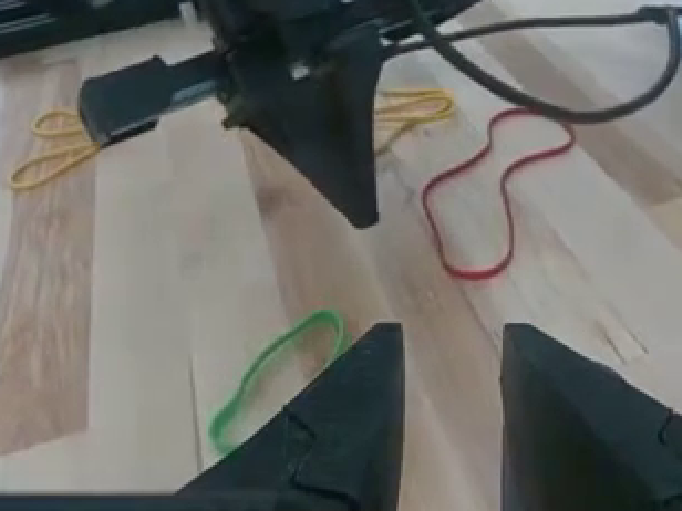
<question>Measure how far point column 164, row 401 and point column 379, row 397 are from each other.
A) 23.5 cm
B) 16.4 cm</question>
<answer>A) 23.5 cm</answer>
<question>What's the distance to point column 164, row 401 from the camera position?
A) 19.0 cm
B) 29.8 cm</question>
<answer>B) 29.8 cm</answer>
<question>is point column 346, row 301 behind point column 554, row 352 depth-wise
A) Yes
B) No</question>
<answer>A) Yes</answer>
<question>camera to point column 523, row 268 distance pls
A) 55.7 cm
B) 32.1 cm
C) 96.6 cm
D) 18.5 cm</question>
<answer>B) 32.1 cm</answer>
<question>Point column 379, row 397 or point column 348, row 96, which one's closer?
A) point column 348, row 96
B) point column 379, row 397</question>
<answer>B) point column 379, row 397</answer>
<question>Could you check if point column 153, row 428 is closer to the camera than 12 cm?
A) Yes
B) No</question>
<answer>B) No</answer>
